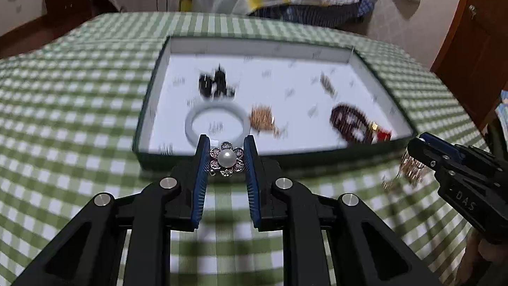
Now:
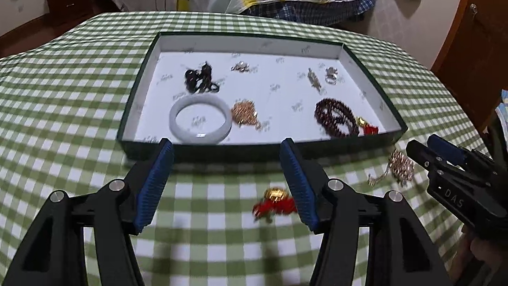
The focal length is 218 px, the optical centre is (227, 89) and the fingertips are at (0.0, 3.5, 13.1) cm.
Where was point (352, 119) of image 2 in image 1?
[366, 124]
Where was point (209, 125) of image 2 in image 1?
[227, 132]
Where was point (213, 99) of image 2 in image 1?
[229, 104]
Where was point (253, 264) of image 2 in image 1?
[281, 271]
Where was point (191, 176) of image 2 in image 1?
[212, 186]
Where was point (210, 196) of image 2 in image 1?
[234, 205]
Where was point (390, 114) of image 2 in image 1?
[400, 118]
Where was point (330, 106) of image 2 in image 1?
[345, 111]
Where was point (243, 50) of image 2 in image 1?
[255, 54]
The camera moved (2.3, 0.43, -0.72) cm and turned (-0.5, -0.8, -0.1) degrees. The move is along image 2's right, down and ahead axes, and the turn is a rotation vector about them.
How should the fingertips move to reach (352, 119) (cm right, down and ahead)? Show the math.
Match in image 1: (366, 124)
Lens distortion: too large to triangulate
Depth by eye ≈ 24.7 cm
Right of the camera ≈ 16.2 cm
Down from the camera ≈ 4.0 cm
From the fingertips = (right, down, depth) − fingertips = (16.2, 4.0, 24.7) − (0.0, 3.5, 13.1) = (16.2, 0.5, 11.6) cm
Would the fingertips close on that exact spot? no
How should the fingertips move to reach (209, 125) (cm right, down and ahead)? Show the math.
Match in image 1: (227, 132)
Lens distortion: small
Without the rotation = (227, 132) rotated by (0.5, 0.8, 0.1) degrees = (230, 130)
Disparity in x = 230 − 209 = 21 px
Pixels from centre = 230 − 227 = 3 px
Depth = (focal length × move right − pixels from centre × move ahead) ÷ disparity = (218 × 2.3 − 3 × (-0.72)) ÷ 21 = (501.4 − (-2.16)) ÷ 21 = 503.56 ÷ 21 = 24.0 cm
Right of the camera = (x − centre x) × depth ÷ focal length = (209 − 227) × 24.0 ÷ 218 = -2.0 cm
Down from the camera = (y − centre y) × depth ÷ focal length = (125 − 89) × 24.0 ÷ 218 = 4.0 cm
From the fingertips = (right, down, depth) − fingertips = (-2.0, 4.0, 24.0) − (0.0, 3.5, 13.1) = (-2.0, 0.5, 10.9) cm
Would the fingertips close on that exact spot? no
